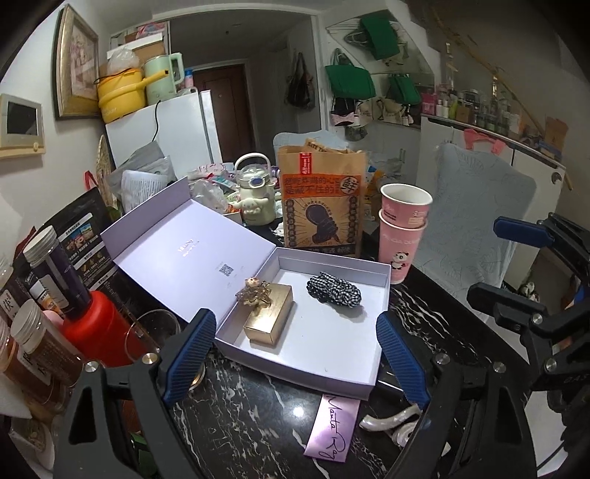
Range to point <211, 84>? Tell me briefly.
Depth: 279.3 centimetres.

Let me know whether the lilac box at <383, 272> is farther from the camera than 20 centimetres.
Yes.

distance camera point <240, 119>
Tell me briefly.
I'd estimate 336.7 centimetres.

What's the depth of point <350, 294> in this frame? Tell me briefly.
Roughly 34.0 centimetres from the viewpoint.

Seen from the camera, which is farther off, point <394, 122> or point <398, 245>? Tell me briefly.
Farther: point <394, 122>

